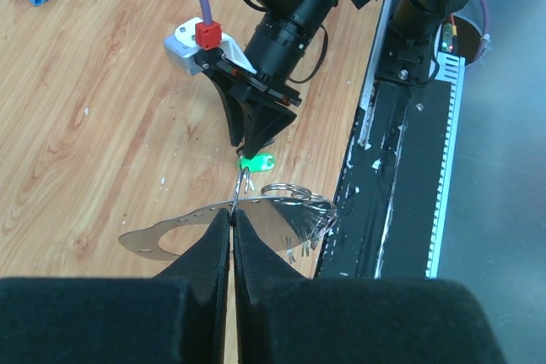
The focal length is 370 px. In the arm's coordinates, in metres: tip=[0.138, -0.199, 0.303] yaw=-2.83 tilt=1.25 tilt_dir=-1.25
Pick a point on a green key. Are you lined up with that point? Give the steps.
Green key: at (262, 163)
Where the gripper would land if lowered vertically: (243, 275)
Error right in the picture ≈ 0.023 m
Error up in the picture ≈ 0.139 m
Picture right, in the arm's axes = (cos(yaw), sin(yaw)) = (cos(-2.83), sin(-2.83)) = (-0.952, -0.307)
Picture up, in the arm's axes = (-sin(yaw), cos(yaw)) = (0.307, -0.952)
Move = error right × picture right + error up × picture up = 0.023 × (-0.952, -0.307) + 0.139 × (0.307, -0.952) = (0.021, -0.139) m
Goal = tip + move = (0.138, -0.199) + (0.021, -0.139) = (0.159, -0.338) m
Length of the move = √(0.021² + (-0.139)²) = 0.141 m
Lined up (within 0.02 m)? 0.141 ≥ 0.02, so no
